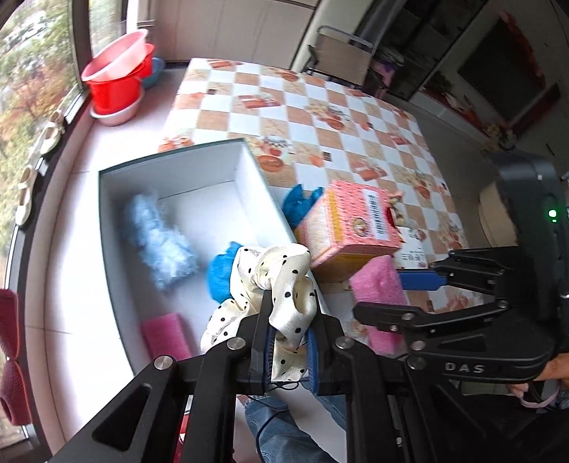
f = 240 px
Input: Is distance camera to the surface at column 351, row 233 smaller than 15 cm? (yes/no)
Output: No
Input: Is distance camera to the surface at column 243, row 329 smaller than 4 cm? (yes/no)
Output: No
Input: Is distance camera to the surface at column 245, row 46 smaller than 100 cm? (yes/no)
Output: No
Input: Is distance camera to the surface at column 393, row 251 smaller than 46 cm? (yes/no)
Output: Yes
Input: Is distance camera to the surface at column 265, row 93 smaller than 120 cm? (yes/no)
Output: Yes
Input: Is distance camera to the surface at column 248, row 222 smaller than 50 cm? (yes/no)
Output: Yes
